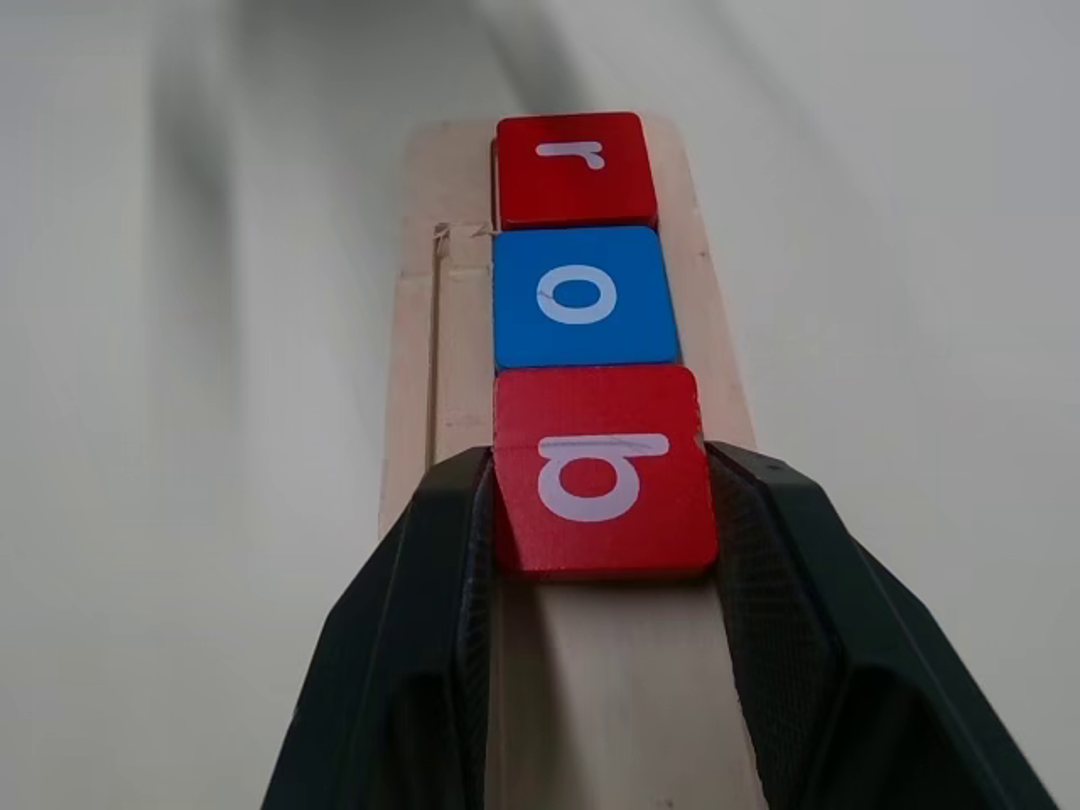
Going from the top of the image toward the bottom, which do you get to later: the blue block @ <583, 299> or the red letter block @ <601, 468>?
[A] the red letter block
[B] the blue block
A
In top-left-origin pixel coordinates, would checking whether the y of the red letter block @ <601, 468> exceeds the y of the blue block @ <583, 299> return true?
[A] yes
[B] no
A
